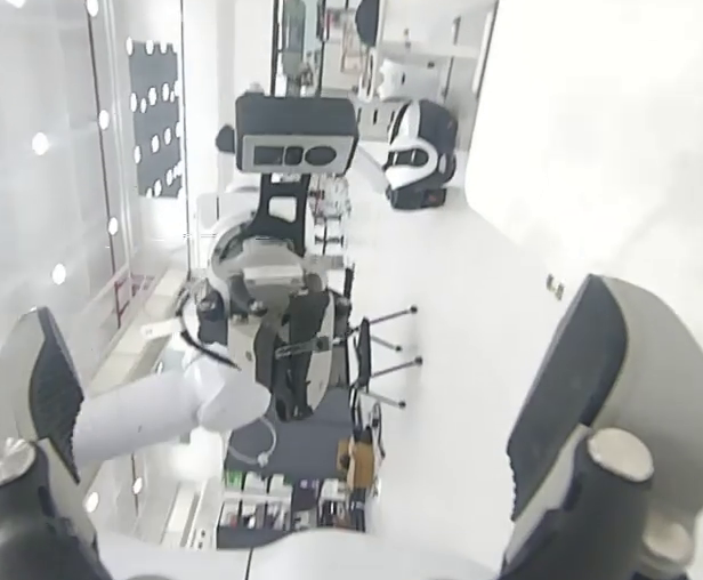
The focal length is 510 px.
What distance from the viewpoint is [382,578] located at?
40.5 centimetres

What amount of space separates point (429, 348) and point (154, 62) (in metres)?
6.153

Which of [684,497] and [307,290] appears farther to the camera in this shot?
[307,290]

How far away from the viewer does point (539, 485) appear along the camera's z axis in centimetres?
8.3

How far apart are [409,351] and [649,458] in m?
3.900

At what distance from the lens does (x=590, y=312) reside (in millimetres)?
95

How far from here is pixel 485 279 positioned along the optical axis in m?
2.566

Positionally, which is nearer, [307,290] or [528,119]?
[307,290]

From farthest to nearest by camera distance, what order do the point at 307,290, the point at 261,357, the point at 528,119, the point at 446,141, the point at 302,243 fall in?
the point at 446,141, the point at 528,119, the point at 302,243, the point at 307,290, the point at 261,357

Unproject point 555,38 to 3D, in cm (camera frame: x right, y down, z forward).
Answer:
(19.7, -25.0, 51.9)

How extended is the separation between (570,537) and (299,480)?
530.1 centimetres

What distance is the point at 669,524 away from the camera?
3.19 inches

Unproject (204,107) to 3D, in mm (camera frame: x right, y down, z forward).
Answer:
(-2200, -2686, 7202)

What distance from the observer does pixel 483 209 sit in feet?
2.249

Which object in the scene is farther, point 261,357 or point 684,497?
point 261,357

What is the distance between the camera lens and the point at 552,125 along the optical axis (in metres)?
0.513

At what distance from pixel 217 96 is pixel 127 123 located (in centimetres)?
146.8

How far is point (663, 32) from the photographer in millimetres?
366

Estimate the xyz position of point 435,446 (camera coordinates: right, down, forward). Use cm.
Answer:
(48.8, 96.0, 322.7)

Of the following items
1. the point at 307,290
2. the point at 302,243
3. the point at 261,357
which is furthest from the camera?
the point at 302,243

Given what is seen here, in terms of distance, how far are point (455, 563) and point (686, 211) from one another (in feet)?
1.078

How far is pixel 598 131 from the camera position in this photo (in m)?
0.436

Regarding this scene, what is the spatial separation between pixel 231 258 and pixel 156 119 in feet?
26.015
